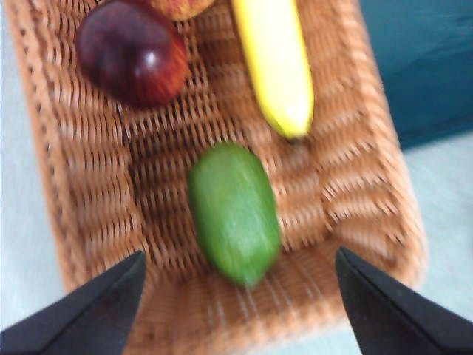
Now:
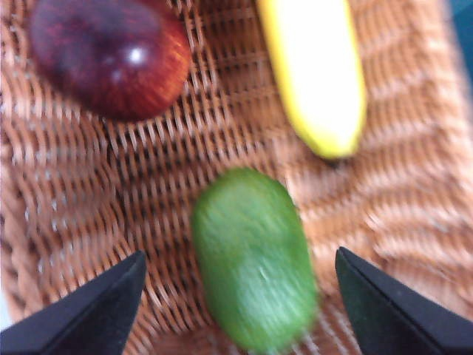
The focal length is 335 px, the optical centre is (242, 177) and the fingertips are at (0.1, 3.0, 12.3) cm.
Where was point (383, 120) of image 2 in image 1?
[328, 111]
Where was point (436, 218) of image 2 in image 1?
[366, 181]
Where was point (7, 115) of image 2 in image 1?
[56, 99]
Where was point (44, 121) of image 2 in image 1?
[80, 108]
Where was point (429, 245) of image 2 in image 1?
[363, 204]
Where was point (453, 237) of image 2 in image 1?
[378, 193]
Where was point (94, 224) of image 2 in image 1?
[113, 192]
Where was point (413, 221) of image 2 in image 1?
[352, 187]
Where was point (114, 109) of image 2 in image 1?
[134, 98]
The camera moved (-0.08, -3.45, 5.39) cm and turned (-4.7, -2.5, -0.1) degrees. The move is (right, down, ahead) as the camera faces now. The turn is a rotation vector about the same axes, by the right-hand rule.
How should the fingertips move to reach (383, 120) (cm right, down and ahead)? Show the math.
Match in image 1: (328, 111)
Lens distortion: small
Without the rotation = (328, 111) rotated by (4.7, 2.5, 0.1) degrees = (346, 81)
Disparity in y = 81 - 120 = -39 px
Pixels from centre = 81 - 177 = -96 px
Depth = (focal length * move down - pixels from centre * move ahead) / disparity = (335 * (-3.45) - (-96) * 5.39) / (-39) = (-1155.75 - (-517.44)) / (-39) = -638.31 / (-39) = 16.4 cm
Right of the camera = (x - centre x) * depth / focal length = (383 - 242) * 16.4 / 335 = 6.9 cm
Down from the camera = (y - centre y) * depth / focal length = (120 - 177) * 16.4 / 335 = -2.8 cm
Offset = (right, down, depth) - fingertips = (6.9, -2.8, 16.4) - (0.1, 3.0, 12.3) = (6.8, -5.8, 4.1) cm
If I closed now, would that point be between the fingertips? no
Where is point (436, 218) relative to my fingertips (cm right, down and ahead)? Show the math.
Match in image 1: (366, 181)
Lens distortion: small
Without the rotation = (366, 181) rotated by (4.7, 2.5, 0.1) degrees = (383, 154)
Disparity in y = 154 - 218 = -64 px
Pixels from centre = 154 - 177 = -23 px
Depth = (focal length * move down - pixels from centre * move ahead) / disparity = (335 * (-3.45) - (-23) * 5.39) / (-64) = (-1155.75 - (-123.97)) / (-64) = -1031.78 / (-64) = 16.1 cm
Right of the camera = (x - centre x) * depth / focal length = (436 - 242) * 16.1 / 335 = 9.3 cm
Down from the camera = (y - centre y) * depth / focal length = (218 - 177) * 16.1 / 335 = 2.0 cm
Offset = (right, down, depth) - fingertips = (9.3, 2.0, 16.1) - (0.1, 3.0, 12.3) = (9.2, -1.0, 3.8) cm
If I closed now, would that point be between the fingertips? no
